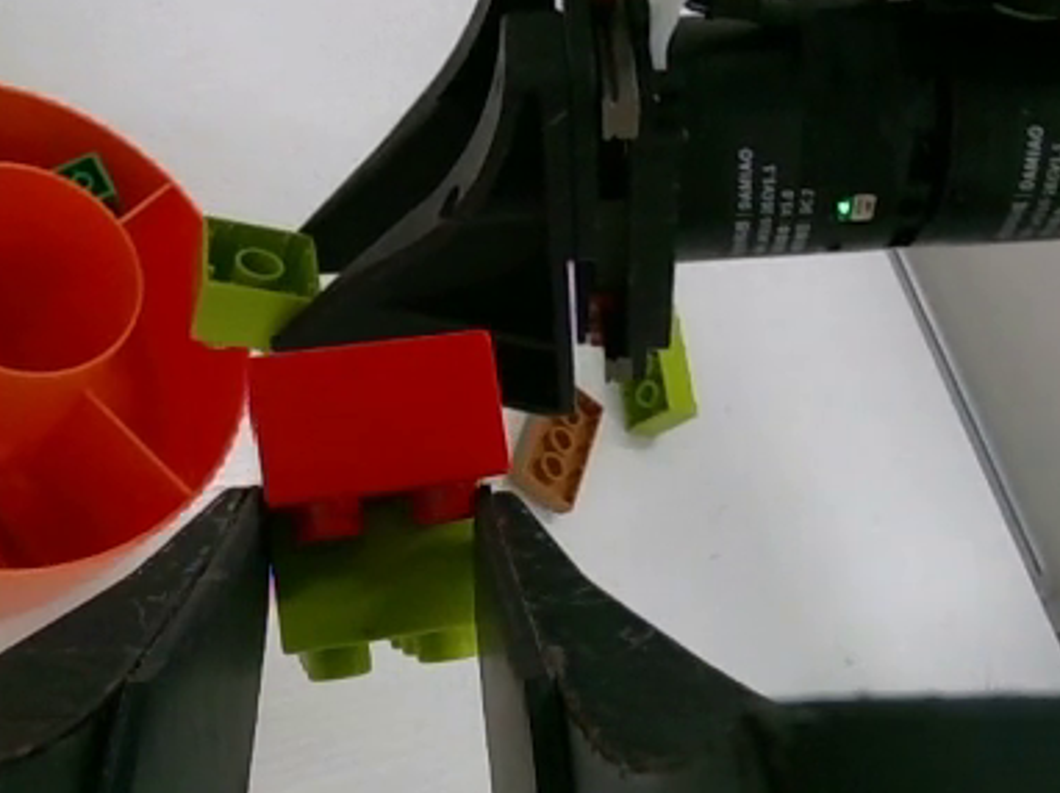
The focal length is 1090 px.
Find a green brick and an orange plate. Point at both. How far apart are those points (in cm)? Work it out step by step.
Green brick: at (659, 400), depth ≈ 53.8 cm
Orange plate: at (43, 414), depth ≈ 29.0 cm
Offset in the image plane ≈ 22.1 cm
Depth offset = 53.8 - 29.0 = 24.8 cm
Total distance = sqrt(offset in the image plane^2 + depth offset^2) = sqrt(22.1^2 + 24.8^2) = 33.2 cm
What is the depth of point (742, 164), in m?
0.23
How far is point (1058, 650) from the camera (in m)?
0.70
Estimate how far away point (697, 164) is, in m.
0.23
